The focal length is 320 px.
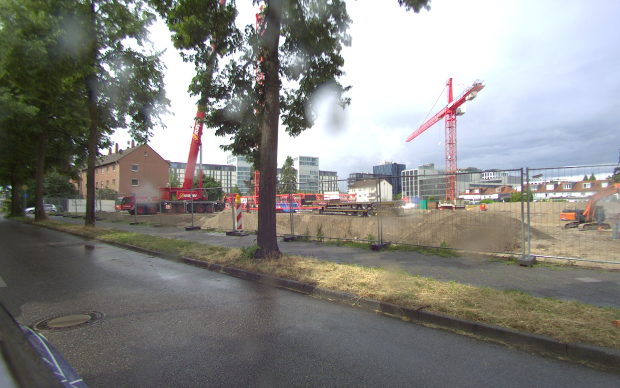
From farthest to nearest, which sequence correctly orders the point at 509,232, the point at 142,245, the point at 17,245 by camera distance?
the point at 509,232, the point at 17,245, the point at 142,245

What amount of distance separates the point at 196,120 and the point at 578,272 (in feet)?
71.6

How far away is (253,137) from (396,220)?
90.2 ft

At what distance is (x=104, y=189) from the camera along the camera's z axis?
5833 centimetres

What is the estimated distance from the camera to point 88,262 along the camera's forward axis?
8.28 m

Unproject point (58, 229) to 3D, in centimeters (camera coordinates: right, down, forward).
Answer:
(-1365, 198, 1785)

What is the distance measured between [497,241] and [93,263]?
28253 mm

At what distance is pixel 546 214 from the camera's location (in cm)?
6621

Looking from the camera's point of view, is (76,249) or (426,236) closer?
(76,249)

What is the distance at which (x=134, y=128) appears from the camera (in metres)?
18.8

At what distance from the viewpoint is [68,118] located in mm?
22700

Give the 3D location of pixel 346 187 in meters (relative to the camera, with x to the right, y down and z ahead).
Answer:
(1.24, -0.15, 9.57)

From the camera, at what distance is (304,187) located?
1084cm

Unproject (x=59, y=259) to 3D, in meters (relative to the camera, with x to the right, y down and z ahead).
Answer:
(-6.57, 1.74, 8.63)

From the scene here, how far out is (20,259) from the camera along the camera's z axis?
8620mm

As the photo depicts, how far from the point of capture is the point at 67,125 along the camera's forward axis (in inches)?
1058

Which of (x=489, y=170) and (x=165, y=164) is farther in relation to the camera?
(x=165, y=164)

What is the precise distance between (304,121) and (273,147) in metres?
1.71

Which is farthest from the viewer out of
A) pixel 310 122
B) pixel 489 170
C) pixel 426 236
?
pixel 426 236

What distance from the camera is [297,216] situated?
36.5 feet

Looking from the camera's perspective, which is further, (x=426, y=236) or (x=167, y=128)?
(x=426, y=236)

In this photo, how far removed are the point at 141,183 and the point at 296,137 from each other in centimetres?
6163

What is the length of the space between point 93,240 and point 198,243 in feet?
19.5
